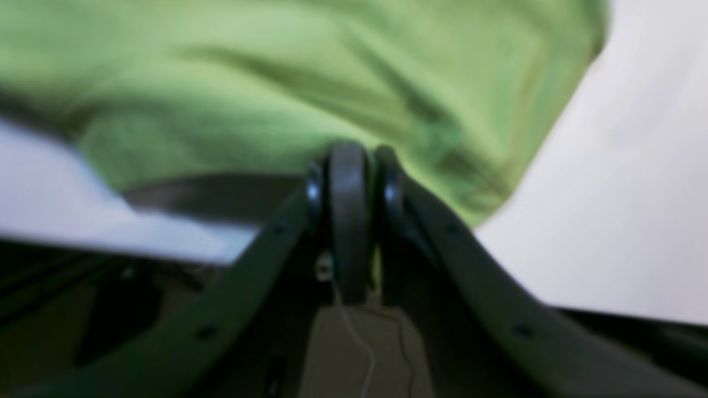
Input: Estimate how far from the lens the surface at (623, 131) is. Report lengths in centimeters.
Output: Roughly 20.1 cm.
Input: What's the spatial distance between the surface at (704, 239) and the surface at (73, 3) in centimeters?
Output: roughly 33.8 cm
Input: Could you check which is nearer to the camera, the surface at (160, 217) or the surface at (569, 250)?
Output: That would be the surface at (160, 217).
Input: distance from camera to the surface at (704, 239) in centimeters?
Output: The camera is 22.7 cm from the surface at (704, 239).
Input: nearer the camera? the surface at (659, 284) or the surface at (36, 28)
Output: The surface at (36, 28), by the look of it.
Input: Kindly provide the distance between the surface at (659, 284) and the surface at (36, 28). Report lengths in centimeters.
Output: My estimate is 31.8 cm.
